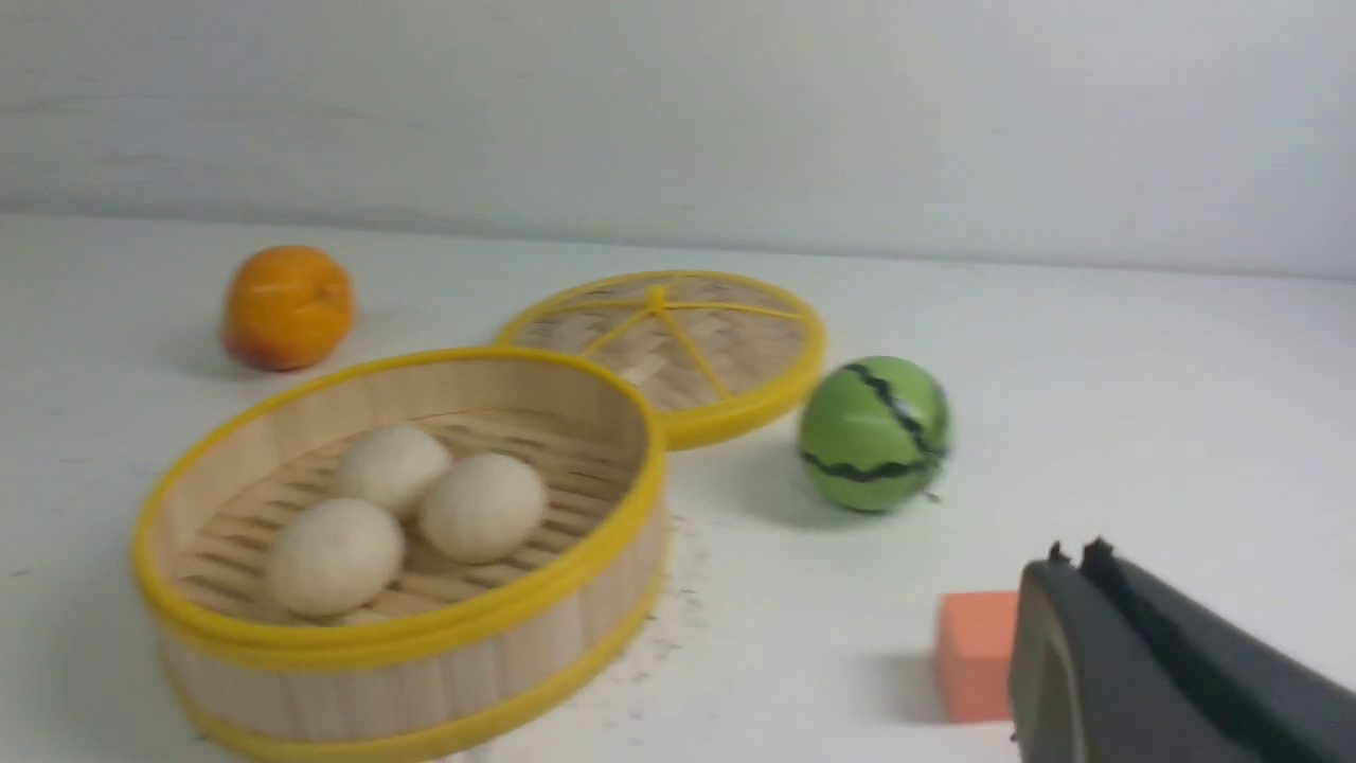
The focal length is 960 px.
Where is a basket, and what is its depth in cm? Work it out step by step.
Location: (424, 625)
Edge pixels: (160, 635), (663, 479)
Span in pixels = sqrt((663 - 160)^2 + (635 - 479)^2) = 527 px
True span ≈ 19.3 cm
Distance from the camera = focal length * true span / span in pixels = 960 * 19.3 / 527 = 35.2 cm
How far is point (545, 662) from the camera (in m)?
0.358
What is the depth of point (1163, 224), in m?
0.709
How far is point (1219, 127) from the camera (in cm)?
67.2
